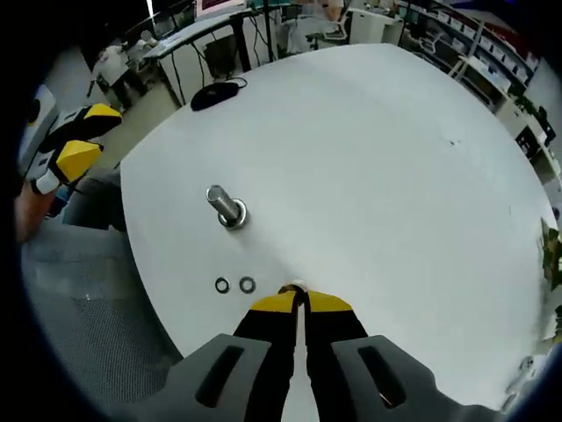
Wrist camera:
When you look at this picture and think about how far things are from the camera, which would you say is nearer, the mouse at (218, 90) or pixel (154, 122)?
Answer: I'd say the mouse at (218, 90).
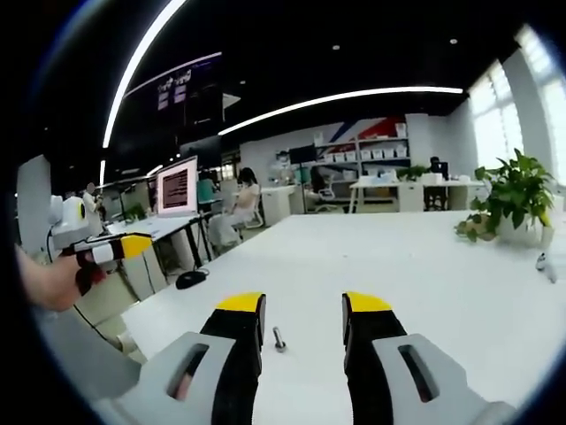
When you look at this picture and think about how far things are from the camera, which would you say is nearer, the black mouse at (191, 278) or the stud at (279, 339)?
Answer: I'd say the stud.
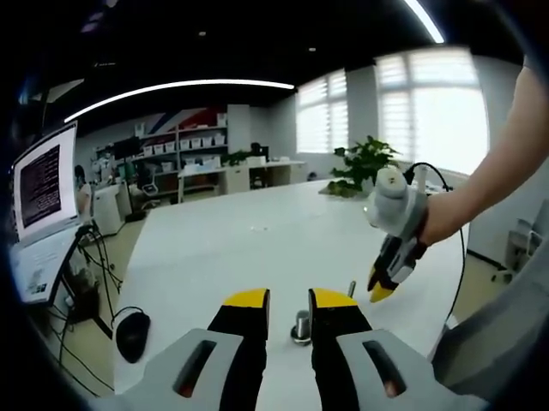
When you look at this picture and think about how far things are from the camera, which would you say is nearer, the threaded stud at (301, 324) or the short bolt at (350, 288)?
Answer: I'd say the threaded stud.
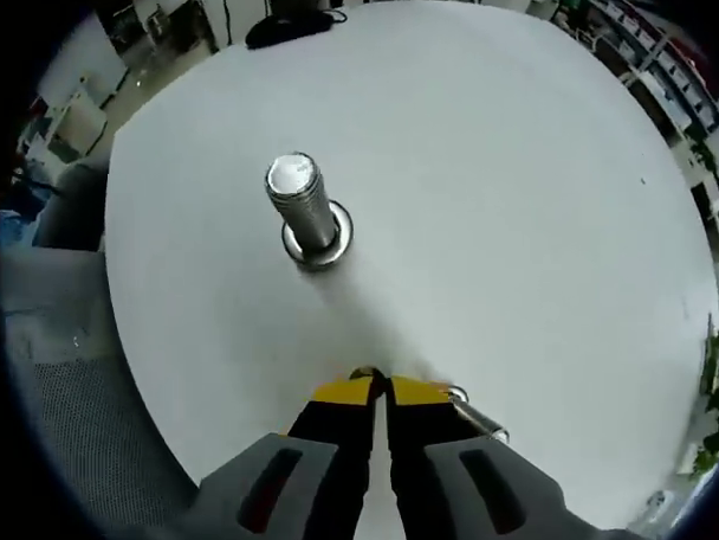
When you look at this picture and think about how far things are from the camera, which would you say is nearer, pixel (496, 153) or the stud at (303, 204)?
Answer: I'd say the stud at (303, 204).
